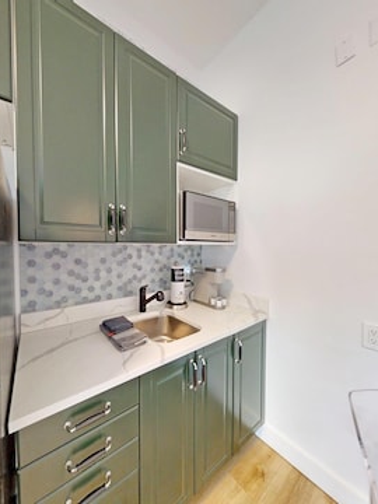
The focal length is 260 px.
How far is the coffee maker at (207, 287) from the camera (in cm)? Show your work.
Endpoints: (213, 266), (213, 308)
Real size ≈ 29.2 cm
Size in the image = 308 - 266 = 42 px
Distance from the camera = focal length · real size / size in the image = 260 · 29.2 / 42 = 180.8 cm
